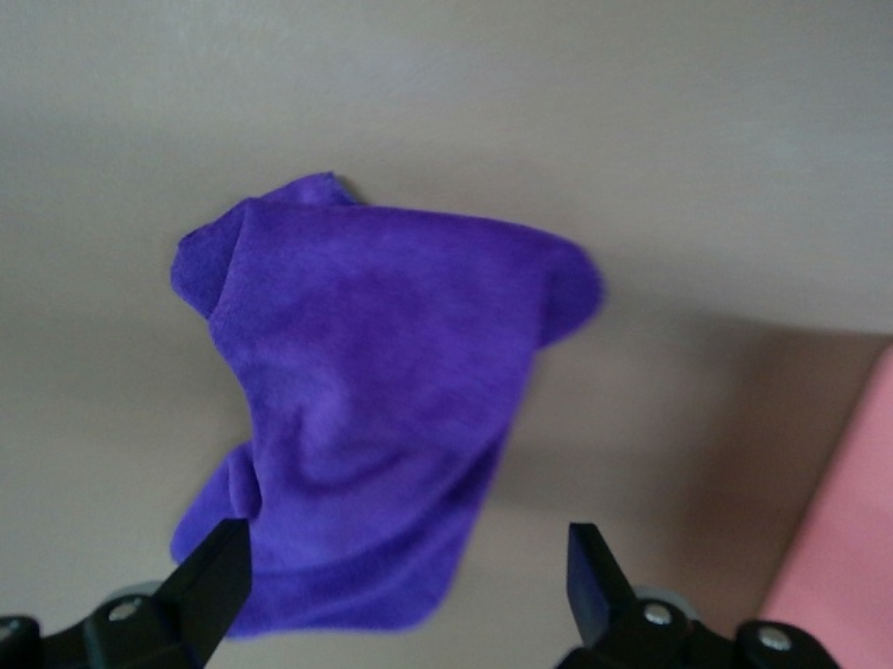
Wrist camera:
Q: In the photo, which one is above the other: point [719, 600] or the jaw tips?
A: the jaw tips
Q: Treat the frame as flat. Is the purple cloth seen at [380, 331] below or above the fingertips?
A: above
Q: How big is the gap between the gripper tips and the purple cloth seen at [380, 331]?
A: 8.3 cm
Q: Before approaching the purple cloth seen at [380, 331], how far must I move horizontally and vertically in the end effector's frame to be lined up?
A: 1.6 cm left, 5.6 cm up
